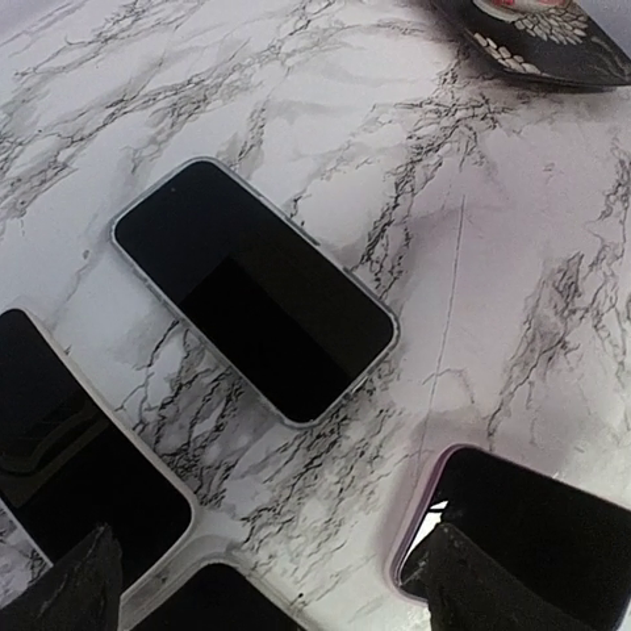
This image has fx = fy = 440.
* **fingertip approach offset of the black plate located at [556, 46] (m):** 0.31
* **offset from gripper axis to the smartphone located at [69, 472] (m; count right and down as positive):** [-0.09, +0.05]
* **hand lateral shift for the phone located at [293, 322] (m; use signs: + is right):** +0.01
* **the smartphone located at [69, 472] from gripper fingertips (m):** 0.13
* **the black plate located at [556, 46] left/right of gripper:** right
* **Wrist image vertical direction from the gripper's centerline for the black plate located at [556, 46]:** up
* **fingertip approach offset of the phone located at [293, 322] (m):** 0.13
